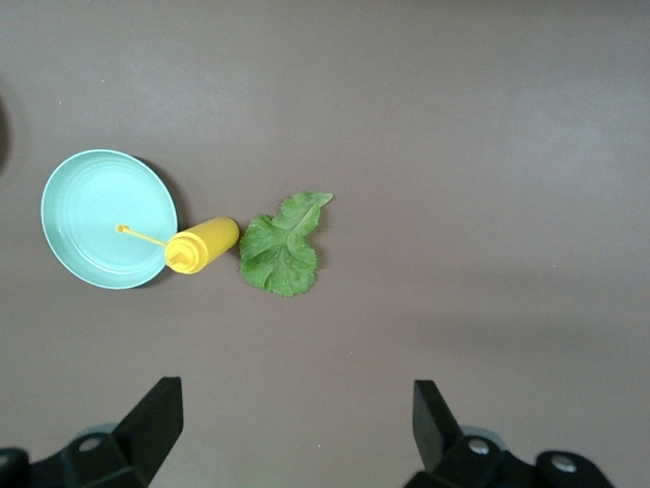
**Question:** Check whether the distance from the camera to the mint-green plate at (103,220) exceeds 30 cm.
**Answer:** yep

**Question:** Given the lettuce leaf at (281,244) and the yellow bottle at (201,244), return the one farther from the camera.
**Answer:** the lettuce leaf

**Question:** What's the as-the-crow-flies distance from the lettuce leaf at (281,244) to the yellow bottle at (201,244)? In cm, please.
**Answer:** 14.3 cm

